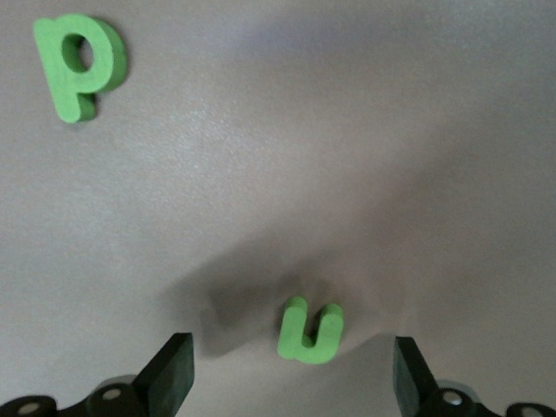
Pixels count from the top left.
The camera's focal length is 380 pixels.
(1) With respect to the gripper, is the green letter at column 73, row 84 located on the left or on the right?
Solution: left
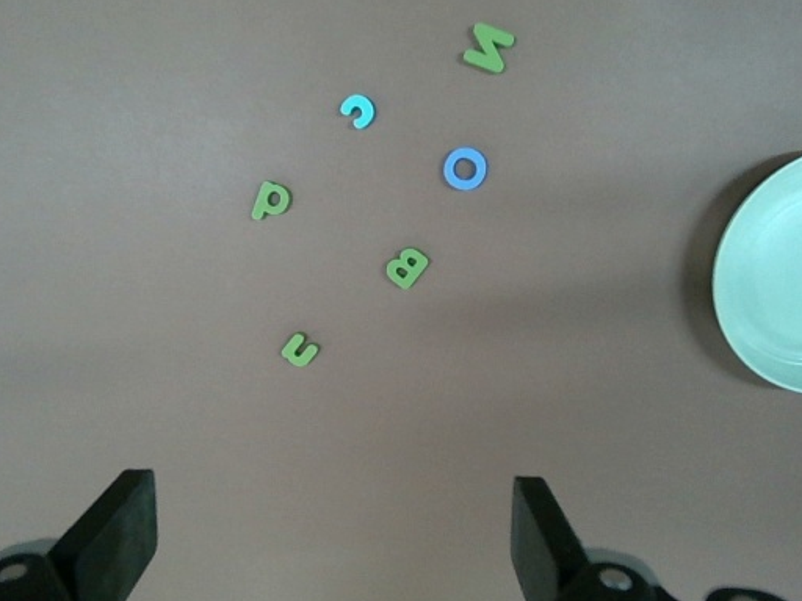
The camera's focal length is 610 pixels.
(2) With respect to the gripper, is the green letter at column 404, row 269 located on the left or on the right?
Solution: right
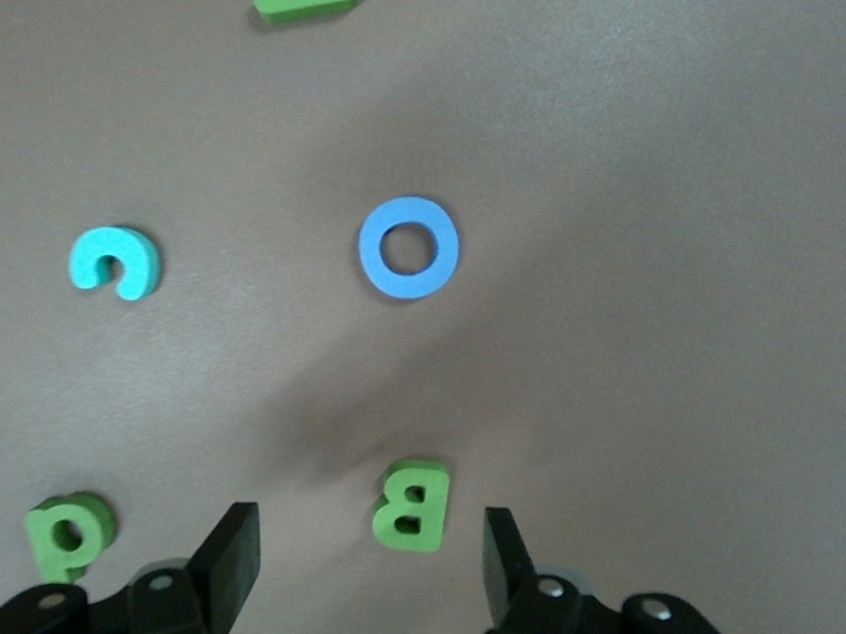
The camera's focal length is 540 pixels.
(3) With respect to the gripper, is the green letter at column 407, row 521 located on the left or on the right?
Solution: right
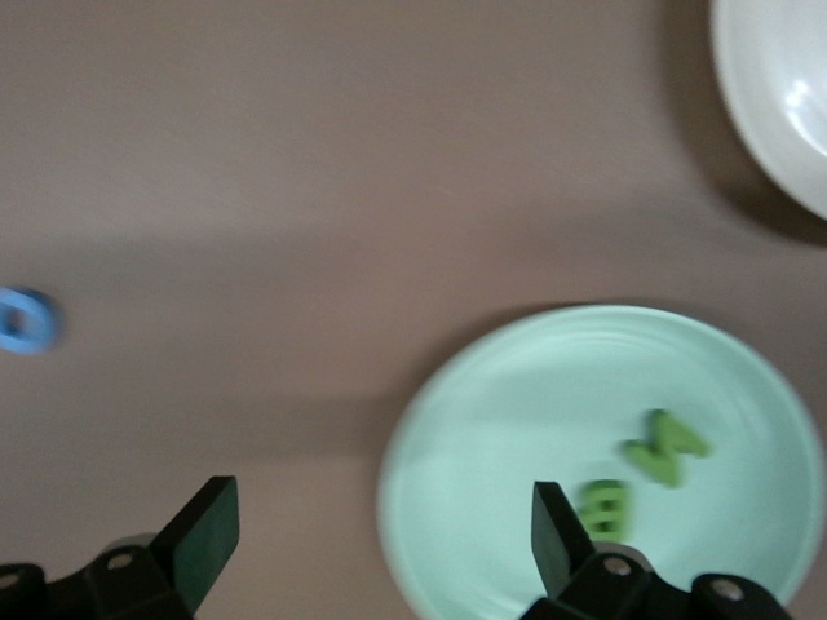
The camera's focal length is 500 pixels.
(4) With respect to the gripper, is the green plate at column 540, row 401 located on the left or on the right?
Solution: right
